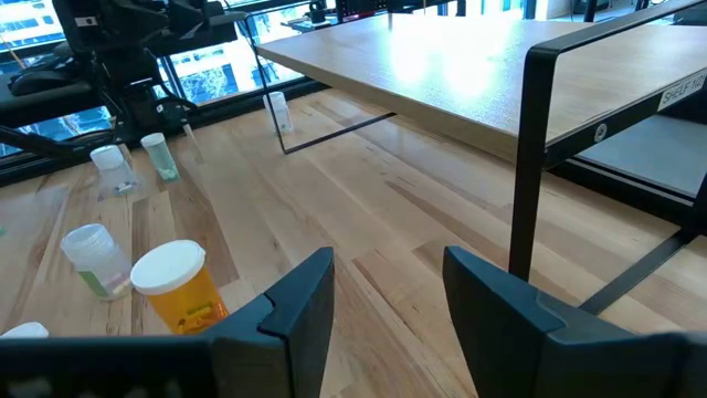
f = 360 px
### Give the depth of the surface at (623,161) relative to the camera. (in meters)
It's about 0.360 meters away.

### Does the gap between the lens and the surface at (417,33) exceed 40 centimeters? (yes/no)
no

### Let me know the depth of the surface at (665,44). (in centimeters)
20.3 centimeters from the camera.

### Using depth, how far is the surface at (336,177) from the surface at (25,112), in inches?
Roughly 34.0 inches in a straight line.

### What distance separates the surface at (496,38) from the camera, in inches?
I'd say 10.7 inches.

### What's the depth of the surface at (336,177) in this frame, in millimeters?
Around 435 millimeters.

